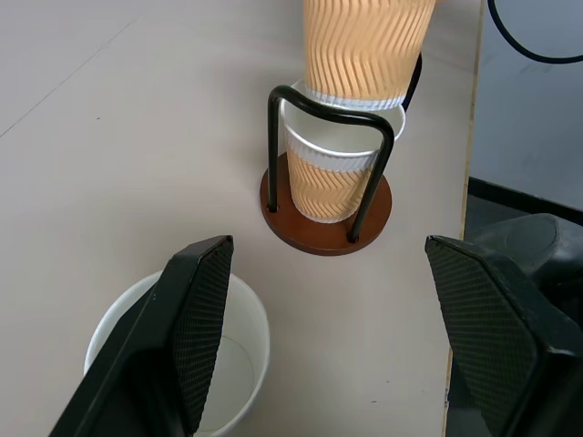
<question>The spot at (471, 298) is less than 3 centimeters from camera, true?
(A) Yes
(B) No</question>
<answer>(B)</answer>
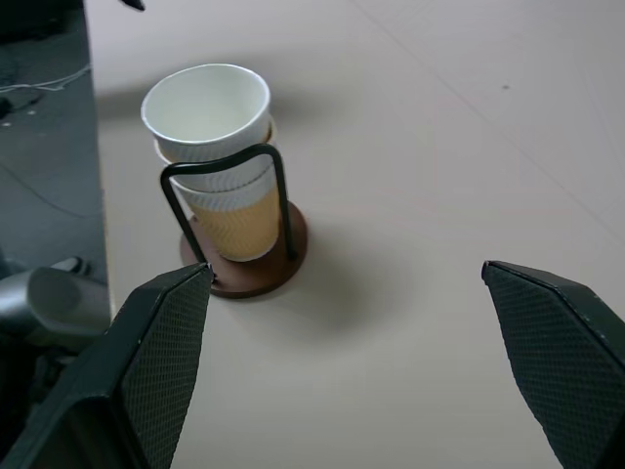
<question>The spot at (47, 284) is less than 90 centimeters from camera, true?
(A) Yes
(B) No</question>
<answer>(A)</answer>
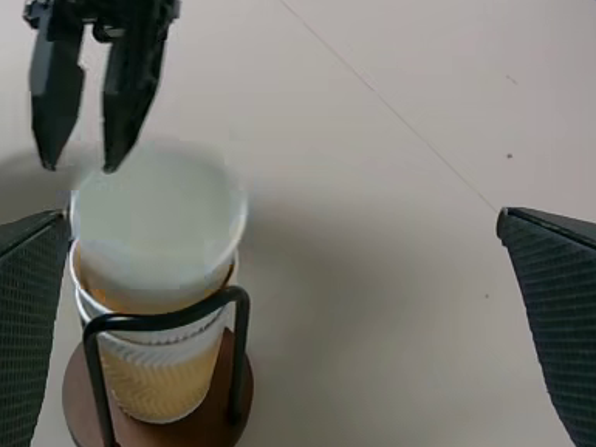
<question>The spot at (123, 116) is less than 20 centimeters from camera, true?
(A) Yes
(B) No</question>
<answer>(B)</answer>
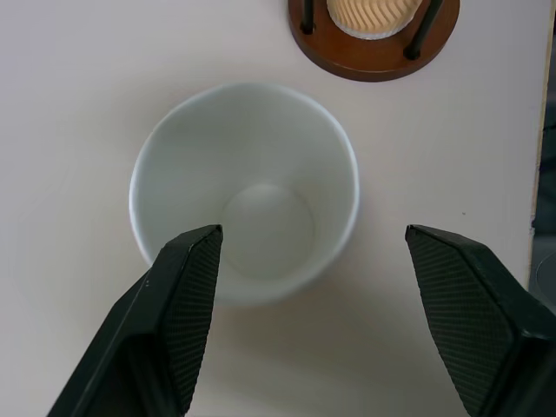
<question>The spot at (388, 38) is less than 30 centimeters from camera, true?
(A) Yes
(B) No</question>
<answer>(A)</answer>
